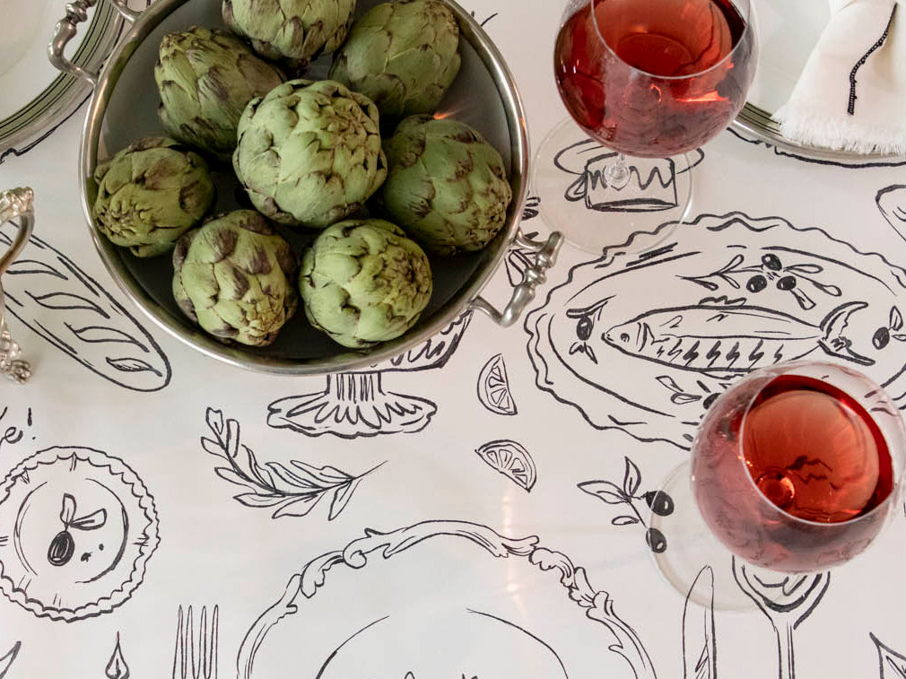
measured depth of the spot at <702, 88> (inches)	35.7
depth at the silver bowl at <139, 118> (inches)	36.8
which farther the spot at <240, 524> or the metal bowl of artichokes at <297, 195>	spot at <240, 524>
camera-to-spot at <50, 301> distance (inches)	40.7
